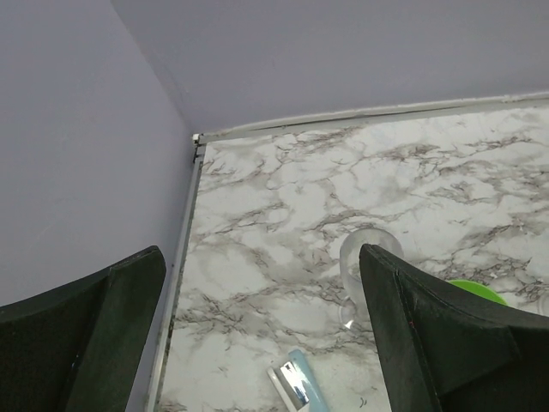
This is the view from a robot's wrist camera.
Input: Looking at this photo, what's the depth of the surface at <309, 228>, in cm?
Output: Roughly 54.6 centimeters
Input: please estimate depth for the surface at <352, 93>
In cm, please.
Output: Roughly 63.2 centimeters
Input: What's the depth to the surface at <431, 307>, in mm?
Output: Roughly 83 millimeters
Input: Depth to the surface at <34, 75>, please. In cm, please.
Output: Roughly 35.6 centimeters
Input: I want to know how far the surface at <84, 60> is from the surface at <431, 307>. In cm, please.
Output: Roughly 50.3 centimeters
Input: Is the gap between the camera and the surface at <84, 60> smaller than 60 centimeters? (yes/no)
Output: Yes
